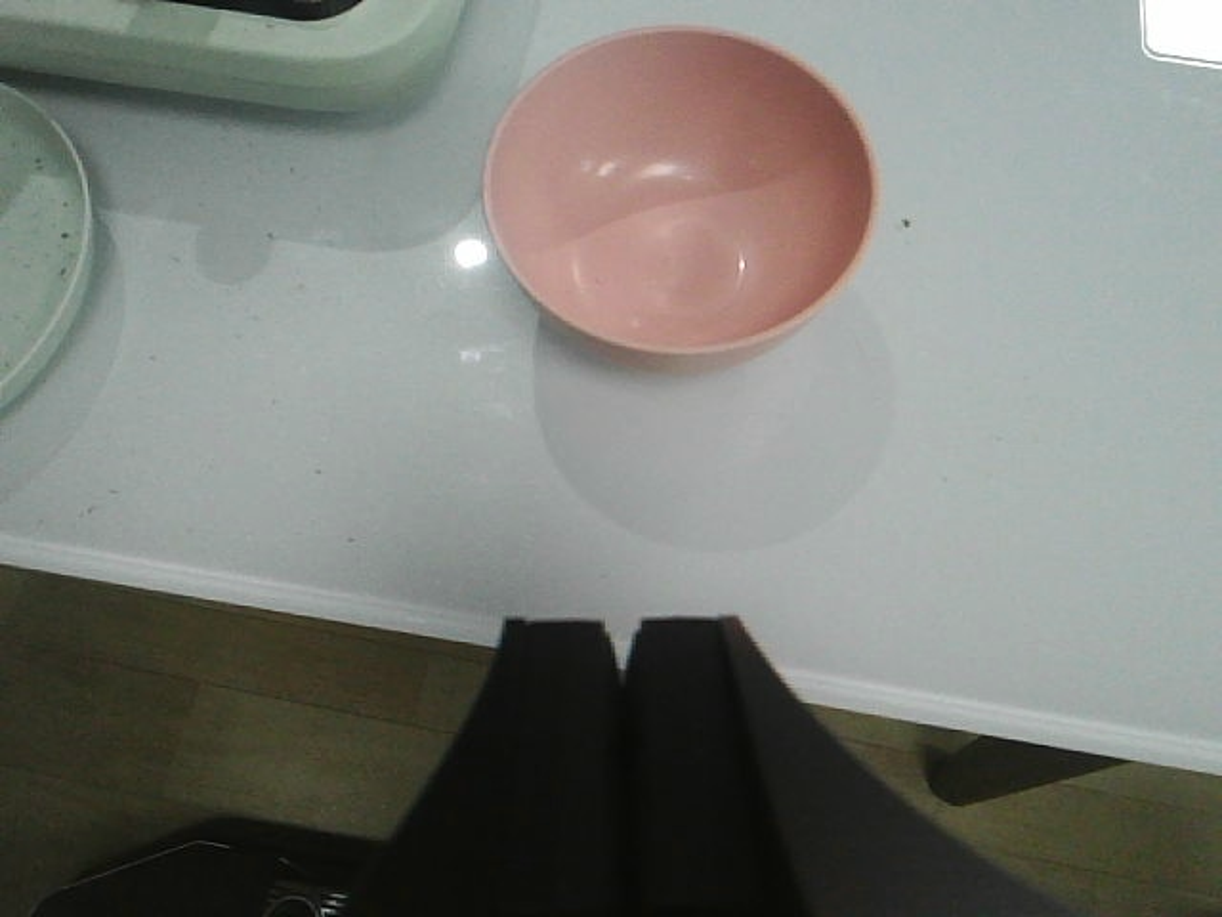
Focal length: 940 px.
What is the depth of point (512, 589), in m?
0.326
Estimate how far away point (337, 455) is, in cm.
34.6
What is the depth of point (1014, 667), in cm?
31.4
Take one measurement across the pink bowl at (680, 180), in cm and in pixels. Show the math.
Real size ≈ 13.4 cm
Edge pixels: (485, 190), (873, 190)
Apparent size = 873 − 485 = 388 px
